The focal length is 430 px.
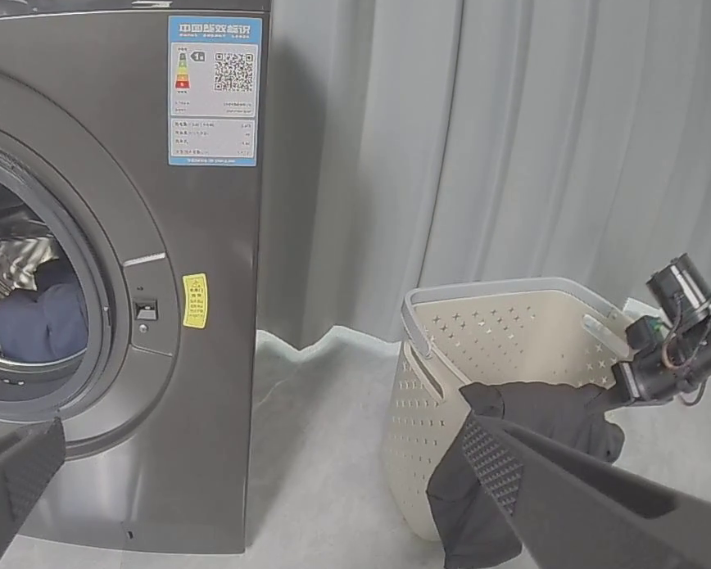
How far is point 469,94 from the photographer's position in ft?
3.00

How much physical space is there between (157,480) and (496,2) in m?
1.07

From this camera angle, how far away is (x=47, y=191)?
27.8 cm

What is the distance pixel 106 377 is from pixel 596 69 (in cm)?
124.7

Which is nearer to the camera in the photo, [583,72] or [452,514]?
[452,514]

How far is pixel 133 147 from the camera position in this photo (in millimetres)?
275

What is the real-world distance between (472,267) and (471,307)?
0.37 m

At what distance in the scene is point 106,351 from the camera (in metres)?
0.36

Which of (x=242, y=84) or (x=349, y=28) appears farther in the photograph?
(x=349, y=28)

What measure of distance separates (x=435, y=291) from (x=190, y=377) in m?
0.44

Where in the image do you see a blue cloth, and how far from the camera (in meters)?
(43,321), 0.482 meters

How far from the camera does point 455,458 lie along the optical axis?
1.664ft

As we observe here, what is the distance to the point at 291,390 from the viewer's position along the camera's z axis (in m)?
0.96

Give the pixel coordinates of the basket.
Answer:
[452,355]

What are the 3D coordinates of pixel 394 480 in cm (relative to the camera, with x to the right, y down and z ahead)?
(7.8, 35.0, 75.3)

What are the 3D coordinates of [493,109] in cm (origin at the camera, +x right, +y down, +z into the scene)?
(32.5, -38.1, 91.2)

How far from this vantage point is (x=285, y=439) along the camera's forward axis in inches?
33.01

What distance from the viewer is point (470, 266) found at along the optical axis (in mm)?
1090

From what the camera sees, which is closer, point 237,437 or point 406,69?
point 237,437
